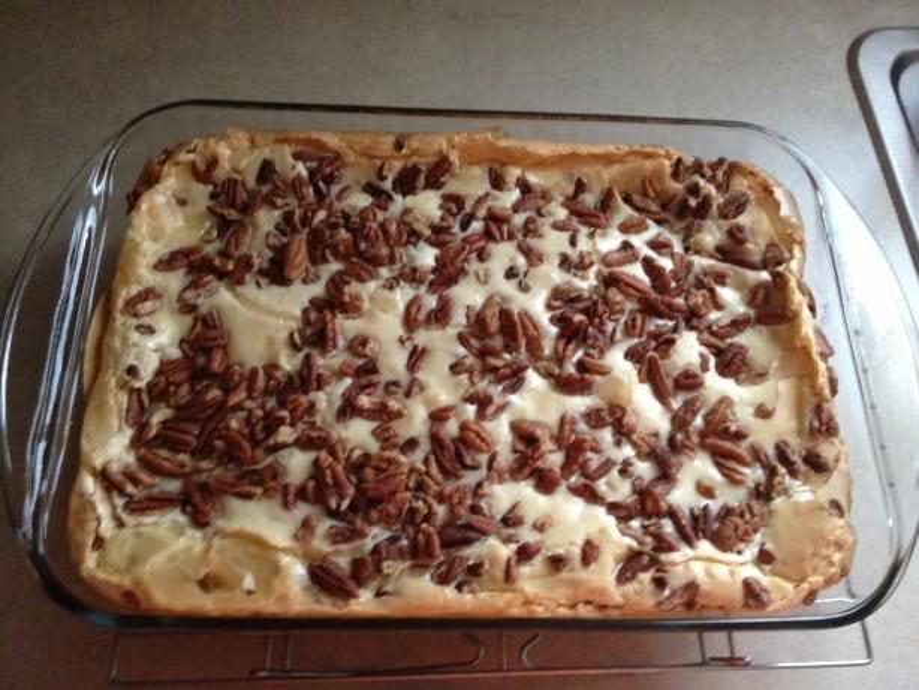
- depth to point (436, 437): 54.4 centimetres
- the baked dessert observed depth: 55.6 centimetres
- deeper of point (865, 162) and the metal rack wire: point (865, 162)
